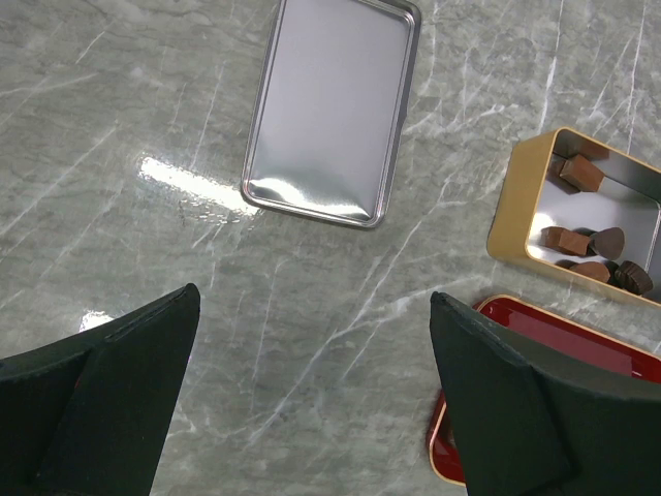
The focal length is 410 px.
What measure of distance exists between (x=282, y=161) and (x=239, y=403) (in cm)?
19.4

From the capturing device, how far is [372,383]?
34.5cm

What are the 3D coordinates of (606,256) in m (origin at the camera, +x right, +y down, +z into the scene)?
(0.263, 0.006, 0.378)

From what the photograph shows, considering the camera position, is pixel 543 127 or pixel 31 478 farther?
pixel 543 127

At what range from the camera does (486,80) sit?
0.368m

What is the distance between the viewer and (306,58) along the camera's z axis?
32.5 centimetres

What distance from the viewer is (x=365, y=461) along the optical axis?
345mm

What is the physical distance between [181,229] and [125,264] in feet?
0.154

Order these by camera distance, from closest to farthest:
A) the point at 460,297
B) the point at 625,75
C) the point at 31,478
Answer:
1. the point at 31,478
2. the point at 460,297
3. the point at 625,75

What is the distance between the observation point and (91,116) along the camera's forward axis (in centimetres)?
28.9

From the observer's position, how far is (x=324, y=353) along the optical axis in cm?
33.4

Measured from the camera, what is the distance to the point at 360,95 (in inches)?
13.28

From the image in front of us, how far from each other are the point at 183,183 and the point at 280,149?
0.079m

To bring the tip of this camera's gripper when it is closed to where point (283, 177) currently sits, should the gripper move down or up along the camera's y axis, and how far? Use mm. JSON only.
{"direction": "up", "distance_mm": 76}

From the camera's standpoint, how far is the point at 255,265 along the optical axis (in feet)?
1.048

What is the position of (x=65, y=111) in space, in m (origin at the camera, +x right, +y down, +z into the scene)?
(-0.188, -0.099, 0.285)

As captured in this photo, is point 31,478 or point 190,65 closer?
point 31,478

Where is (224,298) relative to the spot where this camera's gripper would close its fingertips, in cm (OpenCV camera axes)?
(-7.5, 1.9, 16.5)

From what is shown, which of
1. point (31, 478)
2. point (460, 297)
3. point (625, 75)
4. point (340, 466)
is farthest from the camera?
point (625, 75)

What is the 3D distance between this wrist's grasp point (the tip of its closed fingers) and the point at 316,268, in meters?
0.182

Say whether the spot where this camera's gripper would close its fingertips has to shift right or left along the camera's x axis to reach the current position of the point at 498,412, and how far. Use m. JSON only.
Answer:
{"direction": "right", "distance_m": 0.043}

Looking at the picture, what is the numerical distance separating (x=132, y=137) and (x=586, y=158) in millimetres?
391

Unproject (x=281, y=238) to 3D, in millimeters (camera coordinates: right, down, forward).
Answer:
(-38, -10, 324)

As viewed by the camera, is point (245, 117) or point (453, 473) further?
point (453, 473)

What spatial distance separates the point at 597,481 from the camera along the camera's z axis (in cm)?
6.0

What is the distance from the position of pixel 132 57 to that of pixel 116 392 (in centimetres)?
28.4
